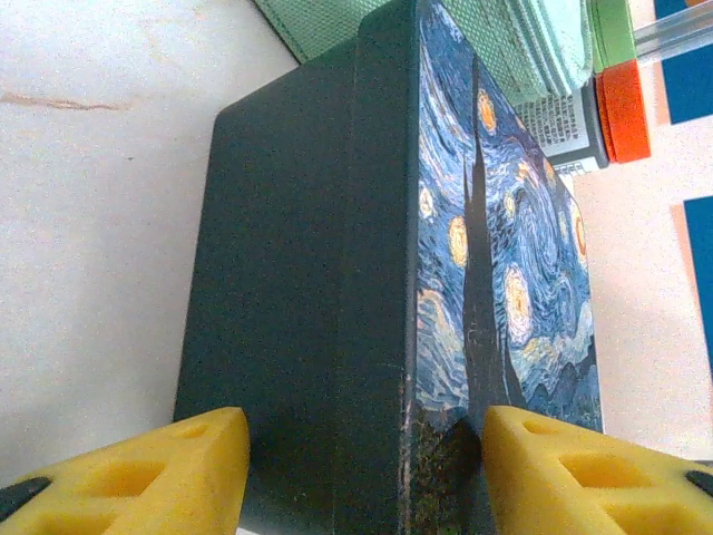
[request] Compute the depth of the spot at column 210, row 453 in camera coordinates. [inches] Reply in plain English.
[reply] Close to 2.9in.
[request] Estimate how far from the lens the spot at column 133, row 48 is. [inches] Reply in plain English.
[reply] 4.7in from the camera.
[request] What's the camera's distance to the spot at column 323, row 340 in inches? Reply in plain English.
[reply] That's 3.5in.
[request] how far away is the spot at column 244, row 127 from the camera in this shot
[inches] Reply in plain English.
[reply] It's roughly 5.0in from the lens.
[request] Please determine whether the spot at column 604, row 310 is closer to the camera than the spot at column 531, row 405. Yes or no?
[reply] No
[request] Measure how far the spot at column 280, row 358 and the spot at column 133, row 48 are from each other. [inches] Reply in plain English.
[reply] Somewhere around 3.8in.
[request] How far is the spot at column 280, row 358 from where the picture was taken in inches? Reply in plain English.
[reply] The camera is 3.7in from the spot at column 280, row 358.
